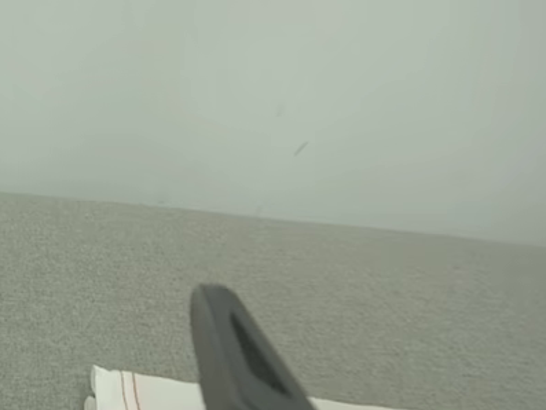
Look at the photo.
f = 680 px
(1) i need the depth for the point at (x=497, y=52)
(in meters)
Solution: 0.698 m
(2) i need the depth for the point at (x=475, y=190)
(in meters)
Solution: 0.770 m
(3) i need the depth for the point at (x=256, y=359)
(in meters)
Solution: 0.091 m
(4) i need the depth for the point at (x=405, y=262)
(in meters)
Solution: 0.491 m
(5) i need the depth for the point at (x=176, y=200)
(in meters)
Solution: 0.643 m
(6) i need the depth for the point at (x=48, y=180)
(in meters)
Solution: 0.580 m
